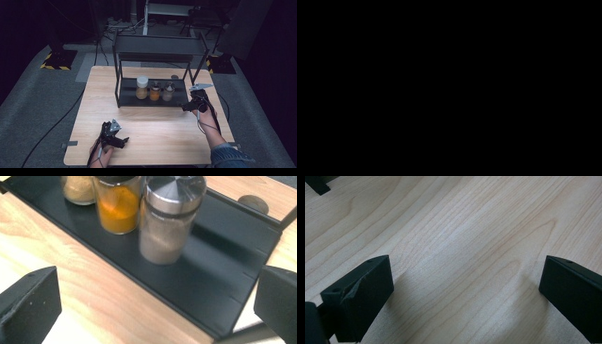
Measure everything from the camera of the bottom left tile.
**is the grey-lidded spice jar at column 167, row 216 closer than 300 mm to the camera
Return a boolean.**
true

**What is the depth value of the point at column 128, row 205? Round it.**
Roughly 25 cm.

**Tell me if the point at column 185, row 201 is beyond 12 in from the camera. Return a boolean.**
false

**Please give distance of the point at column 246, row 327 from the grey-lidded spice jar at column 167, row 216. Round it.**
Approximately 12 cm.

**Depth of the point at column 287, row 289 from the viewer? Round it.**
8 cm, roughly.

